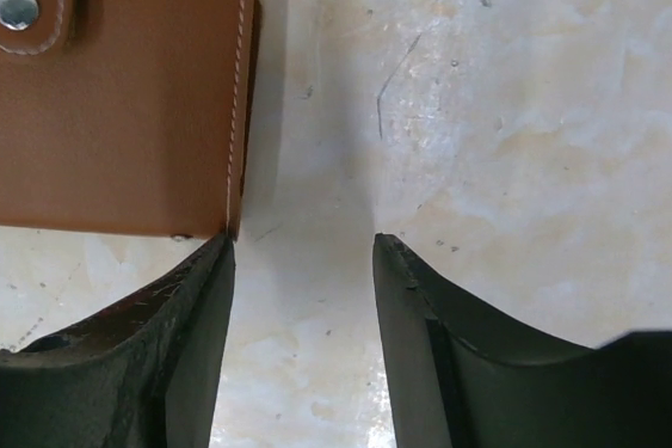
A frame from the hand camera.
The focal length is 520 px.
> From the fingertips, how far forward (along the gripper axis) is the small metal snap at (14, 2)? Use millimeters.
18 millimeters
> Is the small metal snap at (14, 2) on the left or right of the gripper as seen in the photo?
Left
